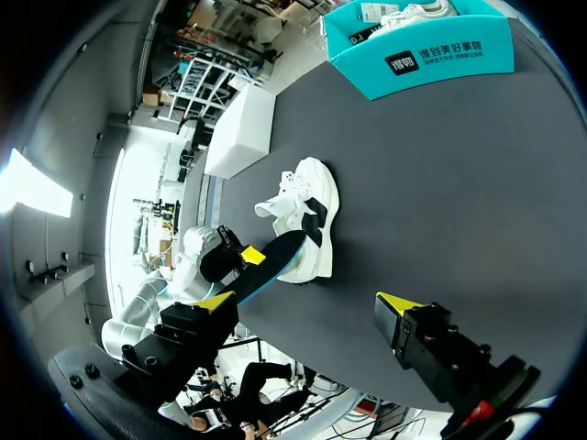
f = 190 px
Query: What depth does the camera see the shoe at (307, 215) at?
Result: Somewhere near 39.4 centimetres.
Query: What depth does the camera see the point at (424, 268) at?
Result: Somewhere near 28.0 centimetres.
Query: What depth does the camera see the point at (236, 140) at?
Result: Somewhere near 56.3 centimetres.
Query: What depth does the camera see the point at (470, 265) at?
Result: Somewhere near 22.0 centimetres.
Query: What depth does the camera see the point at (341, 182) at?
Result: Somewhere near 42.4 centimetres.
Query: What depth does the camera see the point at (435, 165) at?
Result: Somewhere near 27.4 centimetres.
